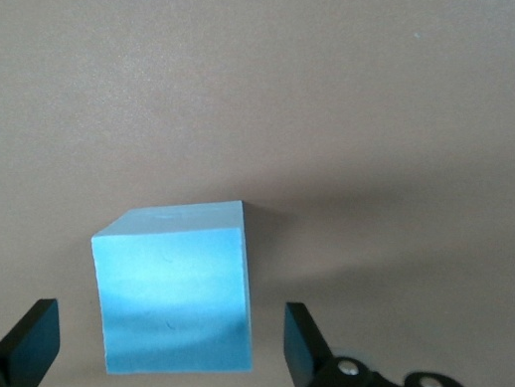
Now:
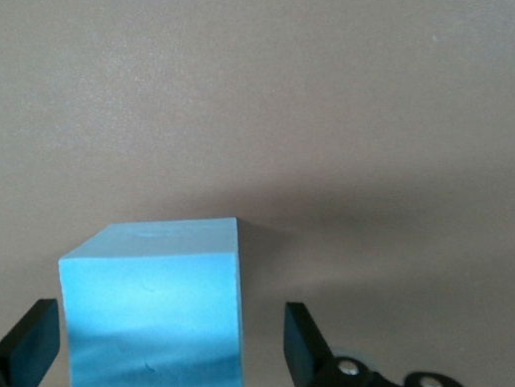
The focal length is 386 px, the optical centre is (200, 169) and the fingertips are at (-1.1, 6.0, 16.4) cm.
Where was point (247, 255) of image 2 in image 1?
[252, 235]
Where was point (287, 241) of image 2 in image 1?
[289, 223]
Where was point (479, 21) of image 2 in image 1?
[456, 18]
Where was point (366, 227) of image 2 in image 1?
[361, 209]
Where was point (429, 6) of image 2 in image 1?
[410, 6]
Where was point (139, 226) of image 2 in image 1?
[156, 210]
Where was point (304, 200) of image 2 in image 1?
[303, 184]
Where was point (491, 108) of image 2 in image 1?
[469, 97]
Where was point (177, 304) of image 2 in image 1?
[193, 272]
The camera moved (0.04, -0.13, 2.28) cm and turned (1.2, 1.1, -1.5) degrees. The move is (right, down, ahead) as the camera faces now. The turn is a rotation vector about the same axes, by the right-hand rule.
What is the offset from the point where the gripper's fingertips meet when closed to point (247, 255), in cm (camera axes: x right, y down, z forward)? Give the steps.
Same point in image 1: (252, 235)
Lens distortion: small, but there's too little parallax to triangulate reliably
Depth by eye ~ 18.5 cm
Right of the camera = (x - centre x) * depth / focal length = (247 - 200) * 18.5 / 386 = 2.3 cm
Down from the camera = (y - centre y) * depth / focal length = (255 - 169) * 18.5 / 386 = 4.1 cm
Offset = (right, down, depth) - fingertips = (2.3, 4.1, 18.5) - (-1.1, 6.0, 16.4) = (3.4, -1.9, 2.1) cm
Is that point where the fingertips would close? no
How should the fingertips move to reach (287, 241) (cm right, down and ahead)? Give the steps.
Same point in image 1: (289, 223)
Lens distortion: small
Corrected for the turn = (289, 223) rotated by (-1.2, -1.1, 1.5) degrees = (280, 233)
Parallax in y = 233 - 241 = -8 px, too small to triangulate
Depth by eye ~ 18.3 cm
Right of the camera = (x - centre x) * depth / focal length = (287 - 200) * 18.3 / 386 = 4.1 cm
Down from the camera = (y - centre y) * depth / focal length = (241 - 169) * 18.3 / 386 = 3.4 cm
Offset = (right, down, depth) - fingertips = (4.1, 3.4, 18.3) - (-1.1, 6.0, 16.4) = (5.2, -2.6, 1.9) cm
Is that point where the fingertips would close? no
